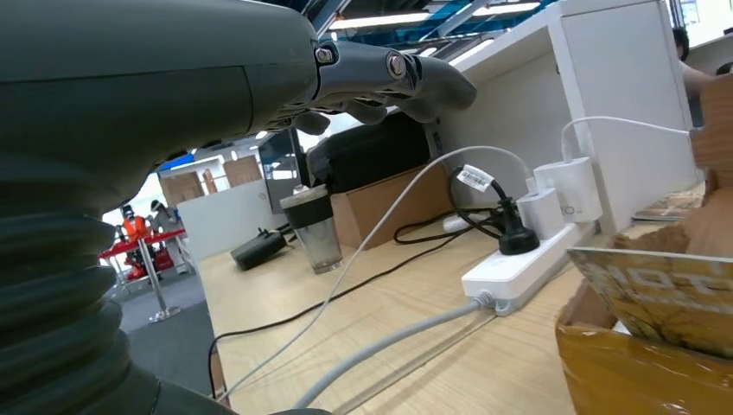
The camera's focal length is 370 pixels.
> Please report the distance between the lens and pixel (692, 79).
around 1.67 m
